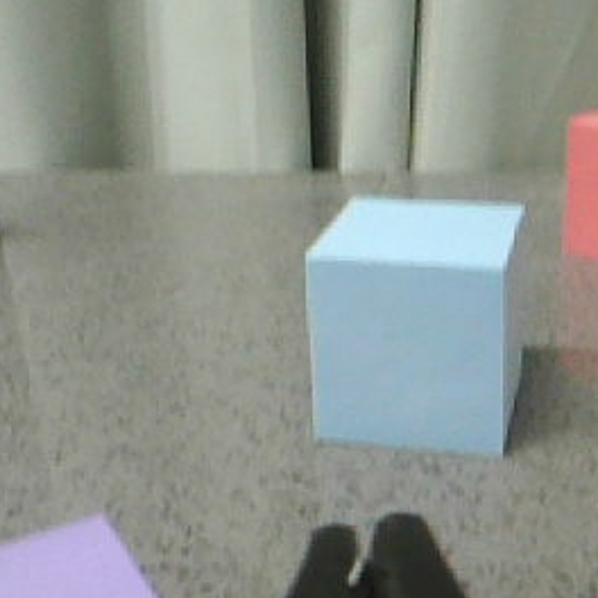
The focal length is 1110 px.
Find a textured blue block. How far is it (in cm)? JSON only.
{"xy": [415, 338], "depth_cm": 33.1}
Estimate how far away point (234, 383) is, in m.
0.39
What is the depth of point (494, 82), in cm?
61.8
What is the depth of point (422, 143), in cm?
63.3
